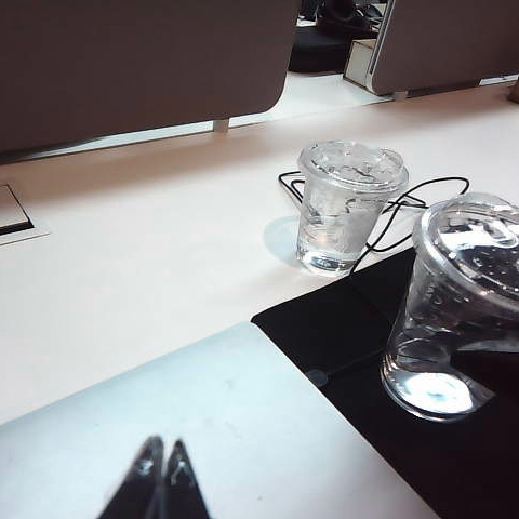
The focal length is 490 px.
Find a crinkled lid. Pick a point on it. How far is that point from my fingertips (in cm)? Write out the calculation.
Where the fingertips would meet: pixel (166, 457), depth: about 9.5 cm
Crinkled lid: pixel (351, 164), depth: about 43.5 cm
Ahead = object depth - fingertip depth = 43.5 - 9.5 = 34.0 cm
Right of the fingertips: about 13.1 cm
Down from the fingertips: about -12.3 cm
Total distance = sqrt(ahead^2 + right^2 + down^2) = sqrt(34.0^2 + 13.1^2 + (-12.3)^2) = 38.5 cm
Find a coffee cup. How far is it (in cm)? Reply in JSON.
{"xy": [471, 292], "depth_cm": 24.8}
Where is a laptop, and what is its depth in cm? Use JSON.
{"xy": [215, 433], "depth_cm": 30.8}
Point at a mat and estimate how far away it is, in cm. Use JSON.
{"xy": [507, 464], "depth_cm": 32.8}
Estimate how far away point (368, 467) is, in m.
0.302
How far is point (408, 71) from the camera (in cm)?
87.1
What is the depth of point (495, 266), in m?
0.256
